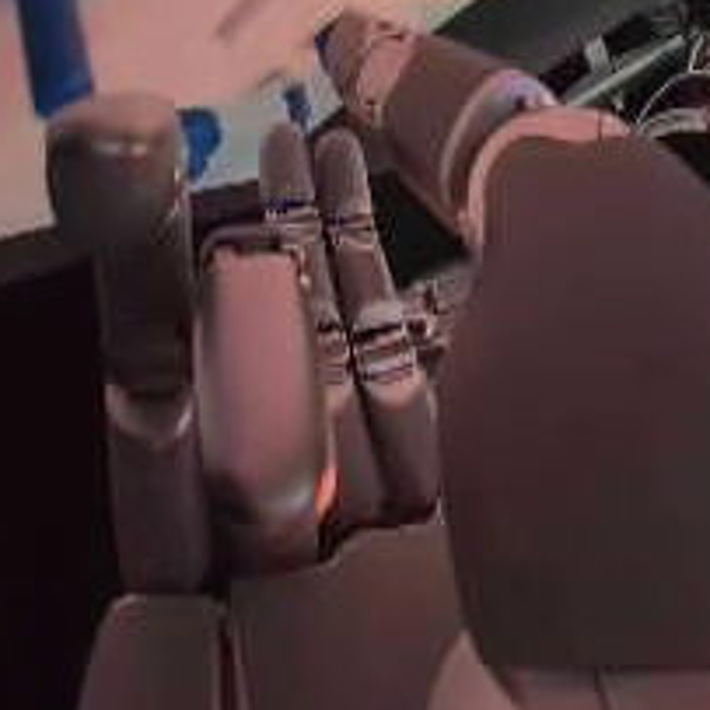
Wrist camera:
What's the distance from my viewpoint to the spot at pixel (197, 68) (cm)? 20.8 cm
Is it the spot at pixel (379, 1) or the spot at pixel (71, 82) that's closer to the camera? the spot at pixel (71, 82)
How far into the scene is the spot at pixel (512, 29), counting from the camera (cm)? 37.9 cm
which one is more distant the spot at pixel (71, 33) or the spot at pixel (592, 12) the spot at pixel (592, 12)
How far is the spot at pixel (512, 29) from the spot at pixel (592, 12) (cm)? 14.6 cm
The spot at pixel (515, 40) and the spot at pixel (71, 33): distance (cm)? 44.1 cm
